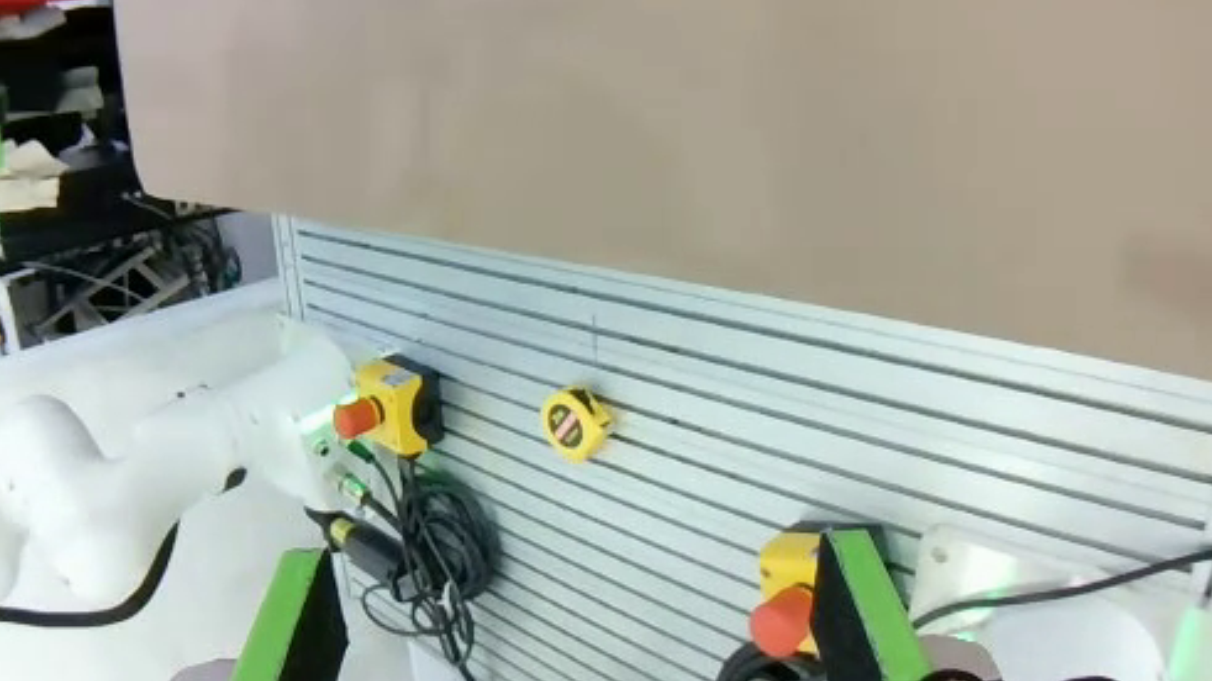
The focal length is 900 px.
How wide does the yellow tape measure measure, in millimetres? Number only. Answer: 59
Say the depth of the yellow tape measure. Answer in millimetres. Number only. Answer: 740
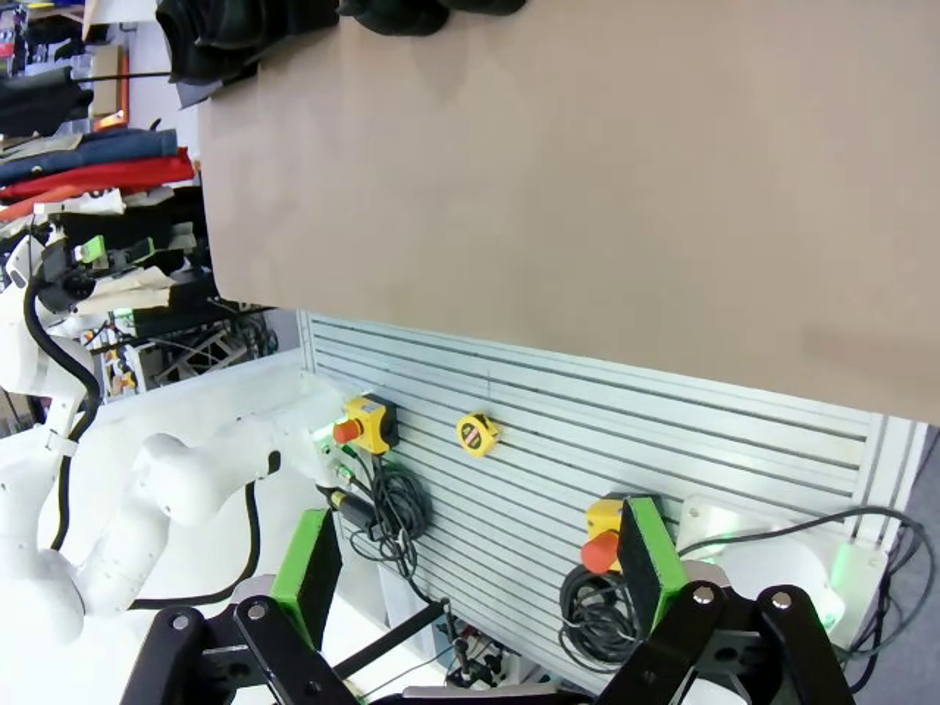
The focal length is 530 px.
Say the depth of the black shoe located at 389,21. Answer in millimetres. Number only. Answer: 401
